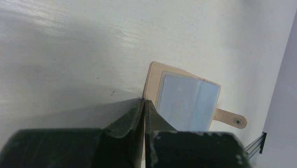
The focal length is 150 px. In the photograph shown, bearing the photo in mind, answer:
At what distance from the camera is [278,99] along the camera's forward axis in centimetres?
57.1

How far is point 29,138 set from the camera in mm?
33

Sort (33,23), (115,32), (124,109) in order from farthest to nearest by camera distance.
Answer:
(124,109) > (115,32) > (33,23)

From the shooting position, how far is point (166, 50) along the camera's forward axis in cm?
16.1

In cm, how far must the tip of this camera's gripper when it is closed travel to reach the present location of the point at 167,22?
8.4

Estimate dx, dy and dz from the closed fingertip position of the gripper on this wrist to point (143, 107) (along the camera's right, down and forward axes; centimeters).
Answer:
(-0.1, 0.1, -2.7)

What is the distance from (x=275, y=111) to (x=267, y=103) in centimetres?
8.8

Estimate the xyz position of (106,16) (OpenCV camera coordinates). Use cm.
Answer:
(-3.3, -5.2, 11.3)

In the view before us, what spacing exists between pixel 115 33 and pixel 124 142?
9.5 cm

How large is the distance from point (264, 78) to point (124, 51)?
472mm

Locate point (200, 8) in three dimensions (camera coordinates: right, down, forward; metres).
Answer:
(0.061, -0.094, 0.182)

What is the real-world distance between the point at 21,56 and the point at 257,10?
37.8 cm

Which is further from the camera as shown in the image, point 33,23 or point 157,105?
point 157,105

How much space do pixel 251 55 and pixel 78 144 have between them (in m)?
0.389

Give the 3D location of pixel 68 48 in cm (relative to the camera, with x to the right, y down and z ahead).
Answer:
(-5.5, -2.5, 10.1)

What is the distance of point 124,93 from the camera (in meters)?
0.139

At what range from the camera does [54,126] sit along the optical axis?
106 mm

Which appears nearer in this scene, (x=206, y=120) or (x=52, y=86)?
(x=52, y=86)

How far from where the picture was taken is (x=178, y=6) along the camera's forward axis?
0.519ft

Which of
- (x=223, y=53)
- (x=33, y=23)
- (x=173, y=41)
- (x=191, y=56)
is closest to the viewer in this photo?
(x=33, y=23)

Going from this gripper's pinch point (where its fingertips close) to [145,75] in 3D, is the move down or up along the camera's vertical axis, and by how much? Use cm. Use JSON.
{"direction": "up", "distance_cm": 2.6}

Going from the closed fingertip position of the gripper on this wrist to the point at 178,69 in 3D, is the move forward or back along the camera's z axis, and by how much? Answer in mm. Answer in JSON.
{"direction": "forward", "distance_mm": 30}

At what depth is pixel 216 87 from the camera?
0.248 metres

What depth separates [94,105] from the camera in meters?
0.122

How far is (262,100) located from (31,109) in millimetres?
570

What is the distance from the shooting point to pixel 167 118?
184 millimetres
